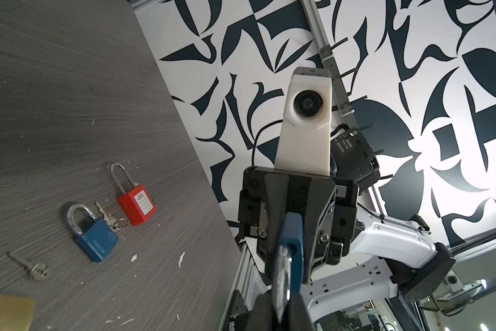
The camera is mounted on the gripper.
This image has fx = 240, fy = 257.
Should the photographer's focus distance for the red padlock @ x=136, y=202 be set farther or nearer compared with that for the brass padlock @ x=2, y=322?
farther
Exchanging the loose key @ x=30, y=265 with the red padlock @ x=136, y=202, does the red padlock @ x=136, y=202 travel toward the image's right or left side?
left
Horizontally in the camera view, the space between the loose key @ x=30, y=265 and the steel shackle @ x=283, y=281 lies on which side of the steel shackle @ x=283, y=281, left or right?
left
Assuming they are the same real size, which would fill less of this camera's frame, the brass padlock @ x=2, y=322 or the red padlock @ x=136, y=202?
the red padlock
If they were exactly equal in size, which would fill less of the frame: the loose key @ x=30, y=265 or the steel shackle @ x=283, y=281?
the loose key
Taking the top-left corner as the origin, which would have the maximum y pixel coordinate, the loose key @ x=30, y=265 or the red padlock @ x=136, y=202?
the loose key
